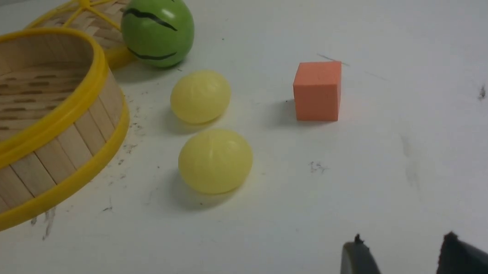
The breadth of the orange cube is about 4 centimeters.
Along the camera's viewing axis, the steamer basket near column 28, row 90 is 41 centimeters out.
